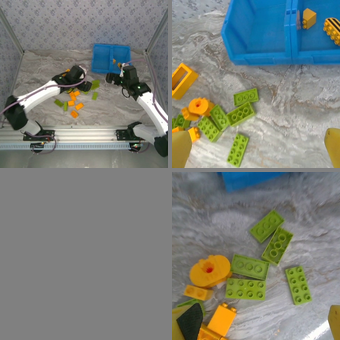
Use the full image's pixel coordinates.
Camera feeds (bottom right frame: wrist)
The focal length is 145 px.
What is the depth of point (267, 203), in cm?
29.1
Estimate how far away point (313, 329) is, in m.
0.249
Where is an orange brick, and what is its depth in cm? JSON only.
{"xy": [222, 318], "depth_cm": 22.6}
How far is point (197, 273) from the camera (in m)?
0.221
